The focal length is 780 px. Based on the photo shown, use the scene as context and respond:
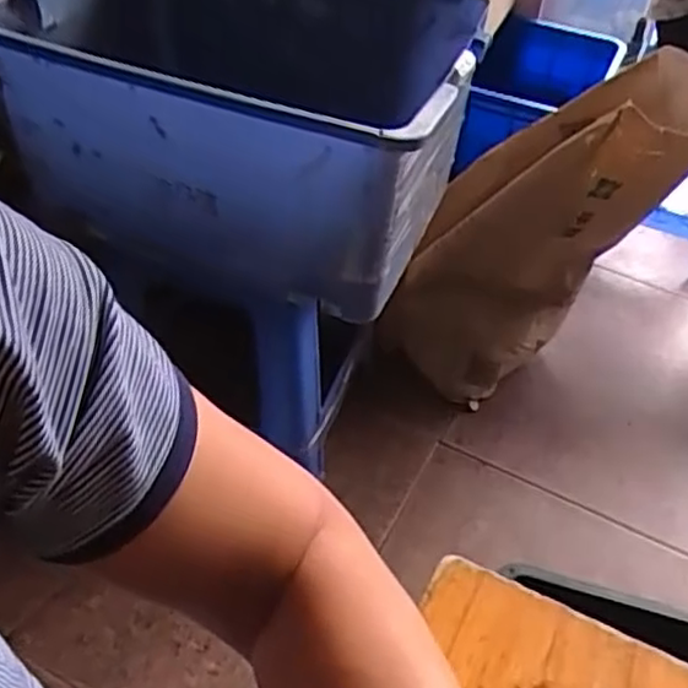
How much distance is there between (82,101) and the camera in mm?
779

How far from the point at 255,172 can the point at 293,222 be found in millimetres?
72

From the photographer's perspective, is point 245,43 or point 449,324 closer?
point 245,43

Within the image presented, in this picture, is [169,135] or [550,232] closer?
[169,135]

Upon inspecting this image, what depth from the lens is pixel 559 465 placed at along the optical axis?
4.357 ft

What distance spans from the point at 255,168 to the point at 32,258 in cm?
55.2

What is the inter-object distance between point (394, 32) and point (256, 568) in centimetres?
72.5

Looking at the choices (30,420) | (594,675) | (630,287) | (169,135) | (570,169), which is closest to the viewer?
(30,420)

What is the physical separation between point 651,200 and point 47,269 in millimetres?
1090

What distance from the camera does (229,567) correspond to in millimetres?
308

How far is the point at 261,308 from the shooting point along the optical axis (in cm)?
94.1

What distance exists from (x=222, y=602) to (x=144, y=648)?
85.6 cm

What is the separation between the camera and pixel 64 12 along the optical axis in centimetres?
85.8

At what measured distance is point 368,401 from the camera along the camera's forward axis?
133.7 cm

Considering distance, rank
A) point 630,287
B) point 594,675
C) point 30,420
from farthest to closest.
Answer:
point 630,287, point 594,675, point 30,420

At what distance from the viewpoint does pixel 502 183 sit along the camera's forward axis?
3.964ft

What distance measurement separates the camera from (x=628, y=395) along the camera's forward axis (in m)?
1.601

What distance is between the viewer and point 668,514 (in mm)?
1269

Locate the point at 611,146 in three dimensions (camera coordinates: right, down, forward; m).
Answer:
(0.375, -0.277, 1.077)

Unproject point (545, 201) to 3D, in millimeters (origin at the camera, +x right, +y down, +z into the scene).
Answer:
(307, -217, 1178)

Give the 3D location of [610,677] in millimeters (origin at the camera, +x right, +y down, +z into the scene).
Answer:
(116, 145, 344)

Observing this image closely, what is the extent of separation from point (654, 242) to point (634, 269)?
0.246 feet

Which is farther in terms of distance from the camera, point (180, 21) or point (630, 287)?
point (630, 287)
